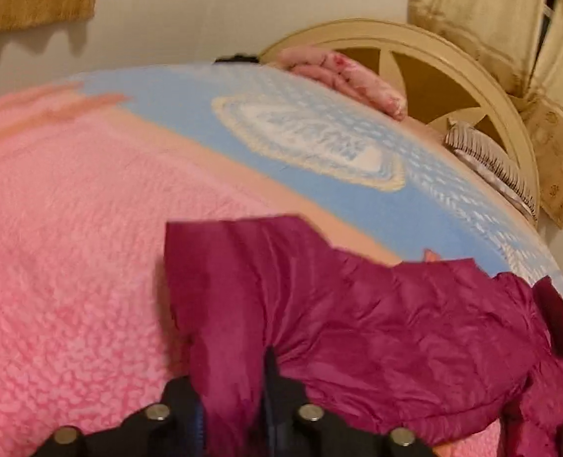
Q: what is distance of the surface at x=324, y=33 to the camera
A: From the lens, the surface at x=324, y=33 is about 1502 mm away.
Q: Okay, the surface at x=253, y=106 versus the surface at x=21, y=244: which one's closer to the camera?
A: The nearer to the camera, of the surface at x=253, y=106 and the surface at x=21, y=244, is the surface at x=21, y=244.
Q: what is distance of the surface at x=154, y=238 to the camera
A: The estimated depth of the surface at x=154, y=238 from the camera is 175 mm.
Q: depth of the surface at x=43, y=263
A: In this image, the depth of the surface at x=43, y=263 is roughly 126 mm.
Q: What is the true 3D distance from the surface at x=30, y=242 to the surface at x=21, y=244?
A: The direct distance between the surface at x=30, y=242 and the surface at x=21, y=244 works out to 6 mm.
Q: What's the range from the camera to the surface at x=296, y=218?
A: Looking through the camera, the surface at x=296, y=218 is about 163 mm away.
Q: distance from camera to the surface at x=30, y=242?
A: From the lens, the surface at x=30, y=242 is about 132 mm away.
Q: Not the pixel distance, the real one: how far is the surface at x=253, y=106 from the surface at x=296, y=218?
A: The distance separating the surface at x=253, y=106 and the surface at x=296, y=218 is roughly 388 mm.
